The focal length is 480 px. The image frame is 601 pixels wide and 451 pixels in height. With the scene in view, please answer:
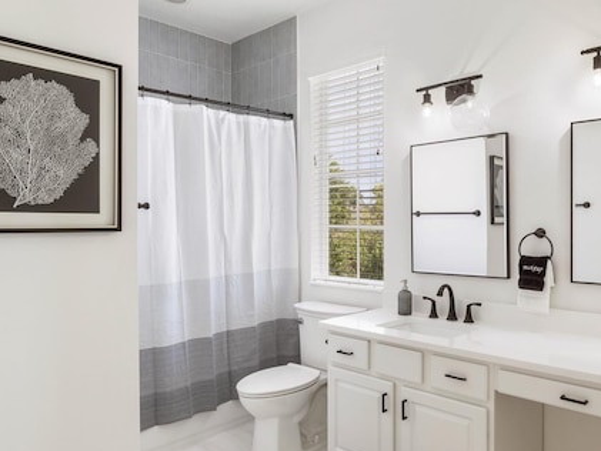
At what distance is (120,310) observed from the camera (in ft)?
5.29

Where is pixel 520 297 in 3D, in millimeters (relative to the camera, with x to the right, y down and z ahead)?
(1078, 353, 2267)

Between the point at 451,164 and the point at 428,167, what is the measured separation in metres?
0.14

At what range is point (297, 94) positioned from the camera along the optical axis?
3.50 meters

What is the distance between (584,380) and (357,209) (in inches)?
72.1

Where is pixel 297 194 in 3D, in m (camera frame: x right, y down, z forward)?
(-0.01, -0.22, 3.53)

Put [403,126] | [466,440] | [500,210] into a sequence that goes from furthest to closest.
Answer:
[403,126] → [500,210] → [466,440]

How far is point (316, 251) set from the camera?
136 inches

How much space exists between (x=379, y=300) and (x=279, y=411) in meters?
0.88

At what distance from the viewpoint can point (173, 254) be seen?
297cm

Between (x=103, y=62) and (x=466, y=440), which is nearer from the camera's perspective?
(x=103, y=62)

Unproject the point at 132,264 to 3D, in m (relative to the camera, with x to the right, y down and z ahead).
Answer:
(-0.54, 0.13, 1.64)

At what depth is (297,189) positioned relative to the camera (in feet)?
11.6

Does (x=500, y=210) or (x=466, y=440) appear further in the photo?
(x=500, y=210)

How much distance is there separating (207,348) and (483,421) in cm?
178

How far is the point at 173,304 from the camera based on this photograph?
299 cm

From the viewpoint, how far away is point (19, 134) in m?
1.41

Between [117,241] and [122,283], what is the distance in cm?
13

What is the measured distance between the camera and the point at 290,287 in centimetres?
350

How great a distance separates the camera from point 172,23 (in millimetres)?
3670

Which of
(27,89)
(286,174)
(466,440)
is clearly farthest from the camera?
(286,174)

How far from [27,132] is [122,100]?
11.7 inches

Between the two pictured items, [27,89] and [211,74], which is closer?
[27,89]
